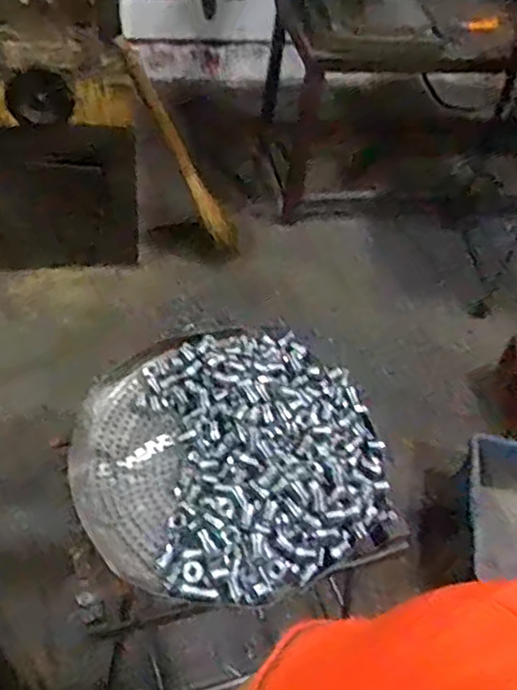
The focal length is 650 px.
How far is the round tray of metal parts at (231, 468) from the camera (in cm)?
81.9
